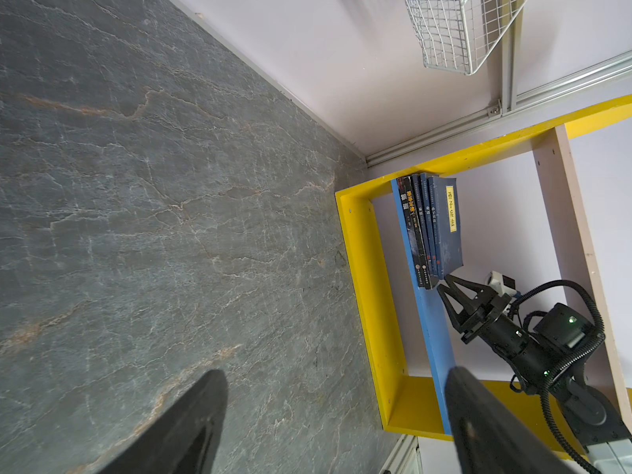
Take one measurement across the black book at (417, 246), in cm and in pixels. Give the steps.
Actual span ≈ 20.3 cm
Opposite edges: (406, 176), (424, 287)
Apparent span = √((424 − 406)² + (287 − 176)²) = 112 px
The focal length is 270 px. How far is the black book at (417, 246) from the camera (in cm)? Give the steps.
Distance from the camera = focal length × actual span ÷ apparent span = 270 × 20.3 ÷ 112 = 48.9 cm
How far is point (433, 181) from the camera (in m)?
0.49
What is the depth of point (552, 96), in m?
0.64
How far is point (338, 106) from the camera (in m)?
0.62
